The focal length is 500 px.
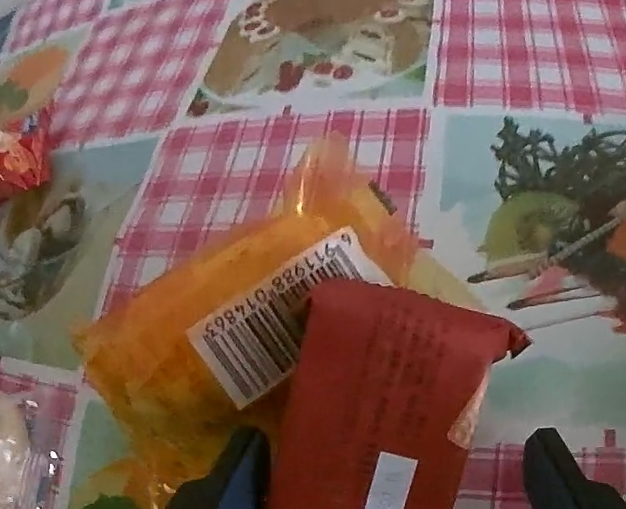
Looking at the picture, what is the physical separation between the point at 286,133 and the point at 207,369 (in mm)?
113

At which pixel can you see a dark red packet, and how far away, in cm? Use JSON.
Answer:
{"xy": [386, 413], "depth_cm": 9.6}

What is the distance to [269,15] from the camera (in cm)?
25.2

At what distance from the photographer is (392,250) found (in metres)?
0.141

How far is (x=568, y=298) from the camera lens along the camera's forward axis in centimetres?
13.6

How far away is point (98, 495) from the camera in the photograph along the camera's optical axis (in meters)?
0.150

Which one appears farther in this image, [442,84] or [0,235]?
[0,235]

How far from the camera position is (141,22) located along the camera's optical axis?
0.294 meters

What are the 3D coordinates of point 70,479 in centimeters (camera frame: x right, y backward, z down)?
(-9.4, -15.6, 7.9)

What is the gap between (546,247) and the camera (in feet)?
0.479

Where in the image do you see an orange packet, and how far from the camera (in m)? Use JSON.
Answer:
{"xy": [191, 348], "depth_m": 0.122}

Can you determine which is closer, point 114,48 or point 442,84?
point 442,84

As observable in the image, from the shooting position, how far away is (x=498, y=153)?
169 mm

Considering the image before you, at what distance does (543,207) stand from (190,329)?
0.117 metres

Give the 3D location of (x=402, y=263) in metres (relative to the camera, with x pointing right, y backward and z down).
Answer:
(0.027, -0.147, 0.003)

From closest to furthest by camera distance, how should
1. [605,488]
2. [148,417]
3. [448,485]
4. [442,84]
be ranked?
1. [605,488]
2. [448,485]
3. [148,417]
4. [442,84]

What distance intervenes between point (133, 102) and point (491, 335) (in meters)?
0.231

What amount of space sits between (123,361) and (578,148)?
0.166 m

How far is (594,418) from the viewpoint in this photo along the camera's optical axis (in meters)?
0.117
